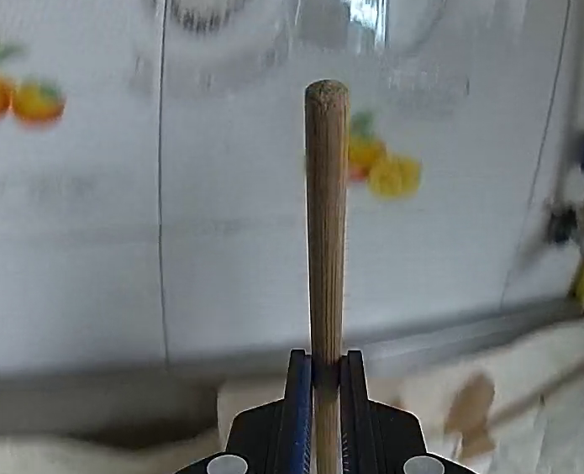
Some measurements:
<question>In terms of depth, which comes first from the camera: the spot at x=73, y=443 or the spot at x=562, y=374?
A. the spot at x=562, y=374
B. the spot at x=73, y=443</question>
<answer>B</answer>
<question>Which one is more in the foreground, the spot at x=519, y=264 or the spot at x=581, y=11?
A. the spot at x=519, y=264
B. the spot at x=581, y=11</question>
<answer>B</answer>
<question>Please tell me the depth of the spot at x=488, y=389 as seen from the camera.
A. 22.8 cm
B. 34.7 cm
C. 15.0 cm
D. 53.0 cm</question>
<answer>B</answer>
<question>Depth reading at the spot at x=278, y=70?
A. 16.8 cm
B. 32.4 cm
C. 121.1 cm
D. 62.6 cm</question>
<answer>B</answer>
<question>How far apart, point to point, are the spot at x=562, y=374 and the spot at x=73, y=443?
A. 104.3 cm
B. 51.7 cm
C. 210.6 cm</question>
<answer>B</answer>
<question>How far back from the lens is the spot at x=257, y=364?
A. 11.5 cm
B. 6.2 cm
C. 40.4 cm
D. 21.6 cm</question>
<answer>C</answer>
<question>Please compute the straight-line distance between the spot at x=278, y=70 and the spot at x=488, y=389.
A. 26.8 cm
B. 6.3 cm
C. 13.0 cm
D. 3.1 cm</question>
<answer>A</answer>
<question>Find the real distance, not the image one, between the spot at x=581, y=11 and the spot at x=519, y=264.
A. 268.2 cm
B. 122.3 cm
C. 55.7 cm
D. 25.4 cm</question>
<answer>D</answer>
